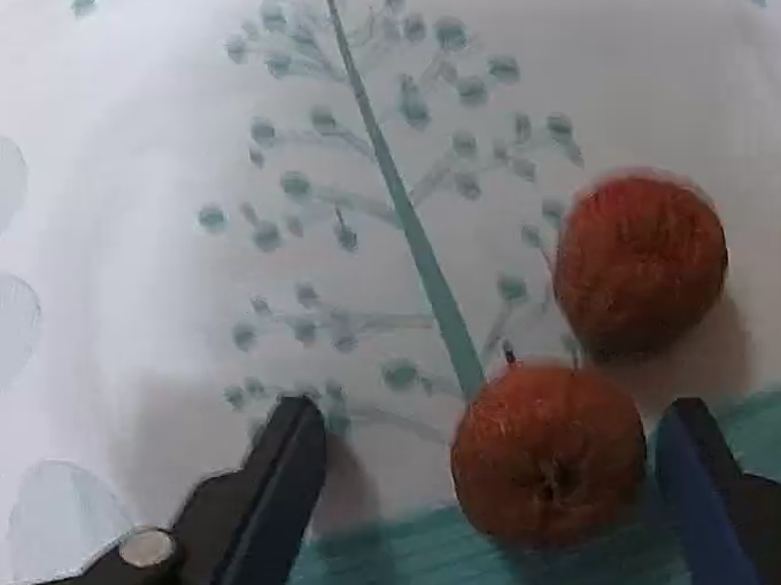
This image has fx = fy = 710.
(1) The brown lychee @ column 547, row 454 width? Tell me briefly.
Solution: I'd say 1.2in.
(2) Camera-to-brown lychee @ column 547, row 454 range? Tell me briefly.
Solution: 4.0in.
